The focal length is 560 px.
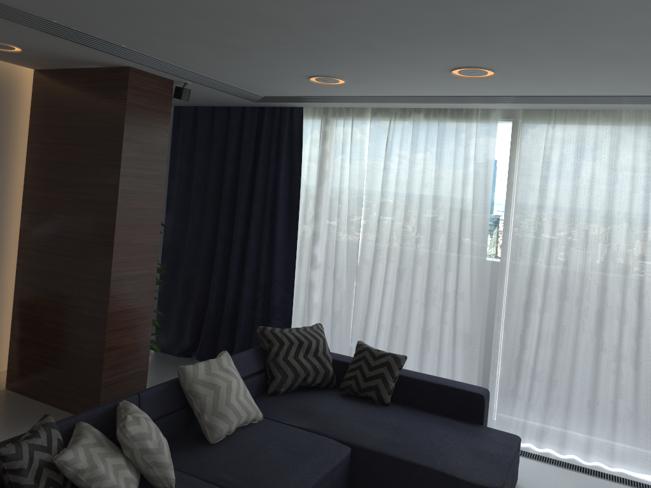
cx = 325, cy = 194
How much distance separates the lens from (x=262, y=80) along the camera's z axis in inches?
161

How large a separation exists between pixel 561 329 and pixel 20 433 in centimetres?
384

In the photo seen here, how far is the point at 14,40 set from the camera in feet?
11.6

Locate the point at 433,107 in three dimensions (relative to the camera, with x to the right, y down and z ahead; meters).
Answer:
(0.88, -0.71, 4.60)

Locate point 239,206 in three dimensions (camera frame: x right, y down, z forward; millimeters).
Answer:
(-834, 125, 5439)

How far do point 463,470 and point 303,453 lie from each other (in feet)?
2.95

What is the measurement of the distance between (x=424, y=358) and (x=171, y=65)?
303cm

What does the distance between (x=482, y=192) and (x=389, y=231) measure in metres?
0.86

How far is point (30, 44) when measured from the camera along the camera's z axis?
357cm

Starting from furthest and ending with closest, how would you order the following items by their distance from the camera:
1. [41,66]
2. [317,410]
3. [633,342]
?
[41,66]
[633,342]
[317,410]

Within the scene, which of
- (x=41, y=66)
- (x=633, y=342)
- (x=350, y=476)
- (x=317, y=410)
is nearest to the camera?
(x=350, y=476)

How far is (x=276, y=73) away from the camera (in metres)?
3.80

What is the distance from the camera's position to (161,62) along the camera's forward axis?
3.76 m

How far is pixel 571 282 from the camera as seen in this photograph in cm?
416

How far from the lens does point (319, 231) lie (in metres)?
5.16

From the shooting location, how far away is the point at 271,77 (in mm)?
3945

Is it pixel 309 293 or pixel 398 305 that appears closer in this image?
pixel 398 305

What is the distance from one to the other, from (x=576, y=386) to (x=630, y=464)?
60 cm

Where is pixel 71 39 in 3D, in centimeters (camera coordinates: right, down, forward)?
(-150, -91, 331)

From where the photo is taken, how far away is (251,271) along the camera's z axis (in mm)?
5391

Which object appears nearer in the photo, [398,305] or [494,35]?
[494,35]

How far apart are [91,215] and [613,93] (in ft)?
12.0

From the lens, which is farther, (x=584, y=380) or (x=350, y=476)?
(x=584, y=380)
